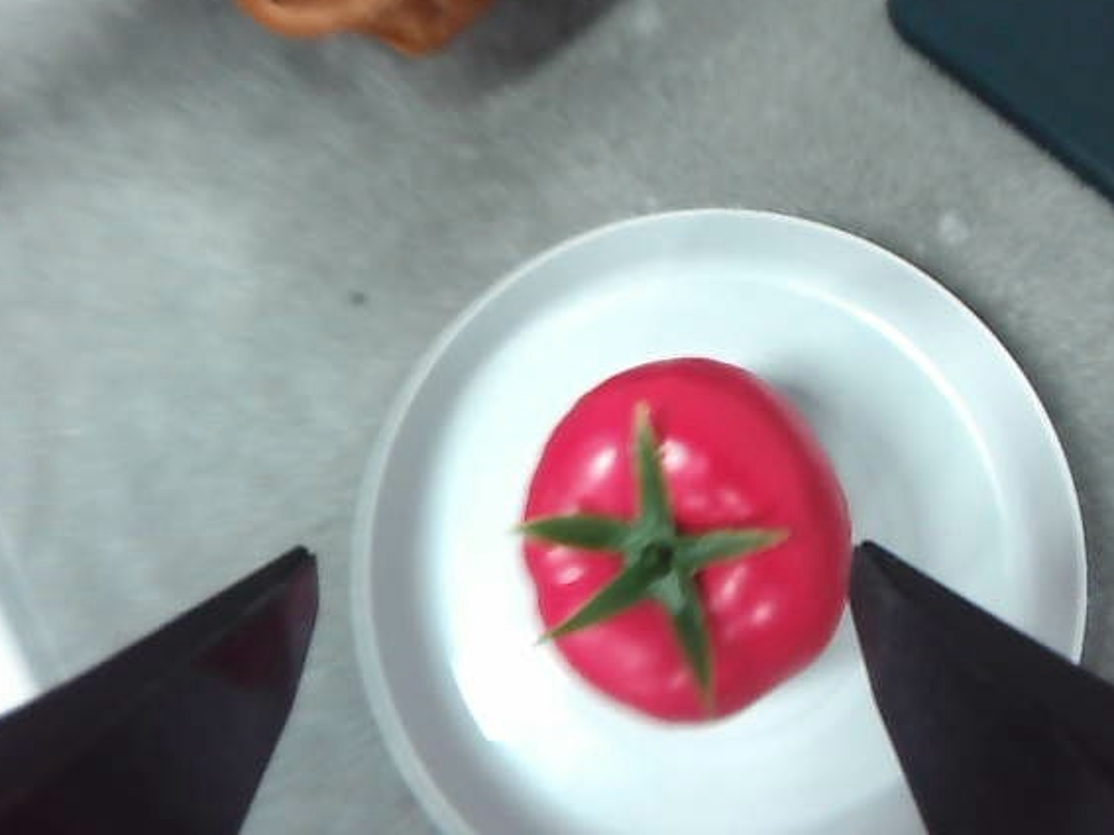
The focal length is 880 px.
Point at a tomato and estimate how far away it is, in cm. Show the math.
Pixel: (688, 531)
Opposite edges: (586, 393), (778, 681)
Size in the image = √((778 − 586)² + (681 − 393)²) = 346 px
Physical size ≈ 7.3 cm
Distance = focal length × physical size / size in the image = 880 × 7.3 / 346 = 18.6 cm
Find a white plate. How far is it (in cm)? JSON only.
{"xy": [936, 433], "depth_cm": 23.3}
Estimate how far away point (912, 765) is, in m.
0.10
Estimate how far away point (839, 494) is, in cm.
19.4
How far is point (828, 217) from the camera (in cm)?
26.3
